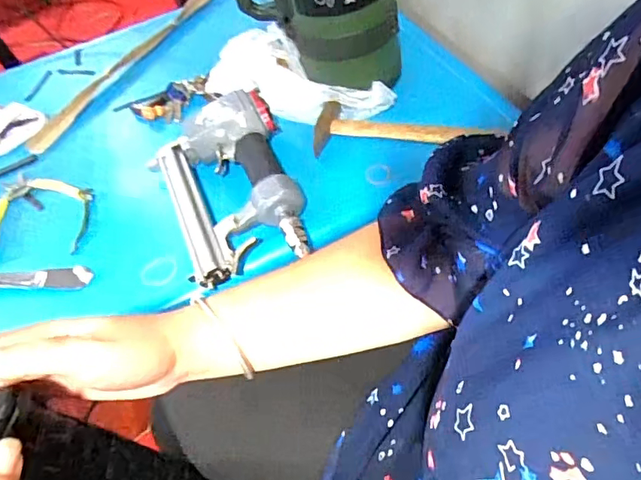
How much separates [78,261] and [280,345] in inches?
13.87

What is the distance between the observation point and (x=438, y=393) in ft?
0.906

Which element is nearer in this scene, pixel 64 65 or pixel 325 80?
pixel 325 80

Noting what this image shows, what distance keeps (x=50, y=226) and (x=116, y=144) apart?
14.6 cm

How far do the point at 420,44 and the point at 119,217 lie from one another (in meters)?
0.494

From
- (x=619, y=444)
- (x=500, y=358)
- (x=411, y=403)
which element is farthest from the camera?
(x=411, y=403)

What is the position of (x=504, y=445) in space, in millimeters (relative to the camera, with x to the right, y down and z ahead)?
(79, 87, 205)

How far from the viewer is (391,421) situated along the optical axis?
407mm

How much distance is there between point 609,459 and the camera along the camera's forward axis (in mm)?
170

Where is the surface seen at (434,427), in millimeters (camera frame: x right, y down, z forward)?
(61, 99, 258)

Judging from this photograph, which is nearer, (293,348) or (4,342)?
(4,342)

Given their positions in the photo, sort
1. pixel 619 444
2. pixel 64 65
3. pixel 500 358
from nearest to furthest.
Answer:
pixel 619 444
pixel 500 358
pixel 64 65

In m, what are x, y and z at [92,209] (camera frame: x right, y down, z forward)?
(-0.287, -0.040, 0.651)

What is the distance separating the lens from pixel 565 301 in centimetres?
20.2

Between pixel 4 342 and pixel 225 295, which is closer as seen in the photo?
pixel 4 342

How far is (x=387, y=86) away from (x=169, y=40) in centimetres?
46.3

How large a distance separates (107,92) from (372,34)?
1.422 feet

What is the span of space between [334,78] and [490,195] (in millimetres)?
432

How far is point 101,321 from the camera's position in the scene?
0.311 m

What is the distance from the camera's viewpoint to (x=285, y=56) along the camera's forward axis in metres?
0.670

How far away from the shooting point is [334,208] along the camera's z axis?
0.592 metres

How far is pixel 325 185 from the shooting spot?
612 millimetres

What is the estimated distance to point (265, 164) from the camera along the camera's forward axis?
1.908 feet
